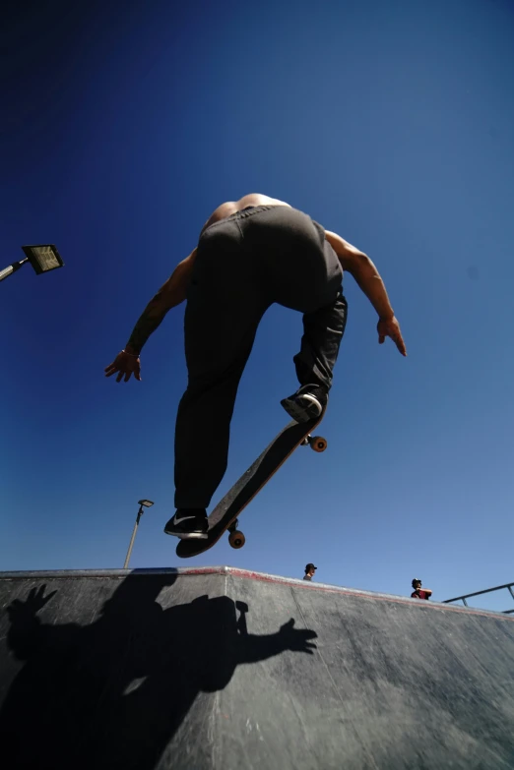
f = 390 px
Question: Set the gripper width for the dark sneaker near x=306, y=403: how wide is it?
1) 12 cm
2) 24 cm
3) 47 cm
Answer: 1

Question: How far back from the lens is the skateboard?
1) 71 cm
2) 144 cm
Answer: 2

Question: Determine the distance from the dark sneaker near x=306, y=403 to the skateboard near x=253, y=486.
1) 37 cm
2) 66 cm
3) 118 cm
Answer: 1

